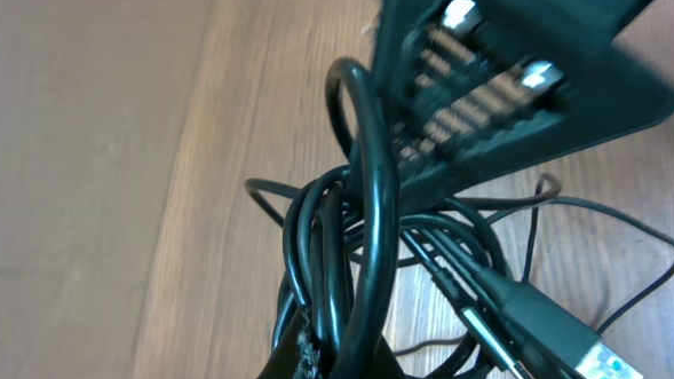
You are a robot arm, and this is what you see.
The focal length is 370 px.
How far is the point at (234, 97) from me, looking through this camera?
624 millimetres

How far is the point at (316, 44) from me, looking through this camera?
565 millimetres

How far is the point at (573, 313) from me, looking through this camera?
319 millimetres

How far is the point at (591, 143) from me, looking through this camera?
82 millimetres

